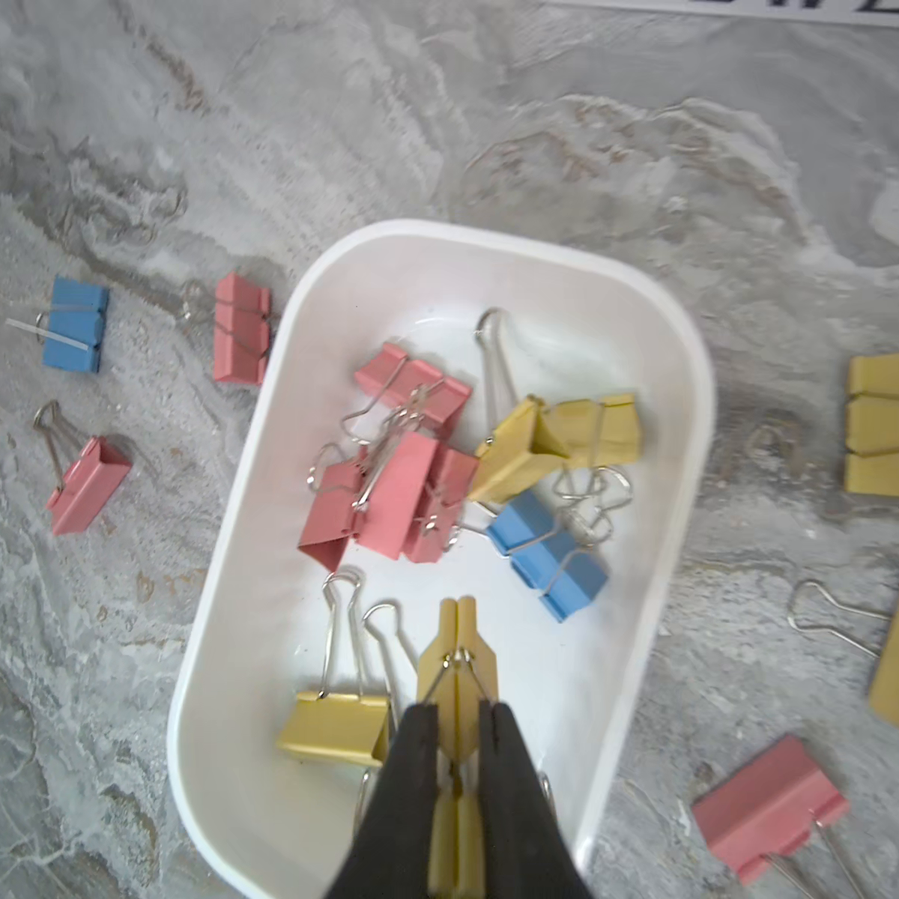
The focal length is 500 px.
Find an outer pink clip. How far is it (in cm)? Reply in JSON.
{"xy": [243, 301], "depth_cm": 26.6}
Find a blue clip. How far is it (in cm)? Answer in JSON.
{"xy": [553, 563], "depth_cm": 21.4}
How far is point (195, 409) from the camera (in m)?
0.292
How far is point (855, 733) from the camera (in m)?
0.197
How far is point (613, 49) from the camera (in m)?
0.243
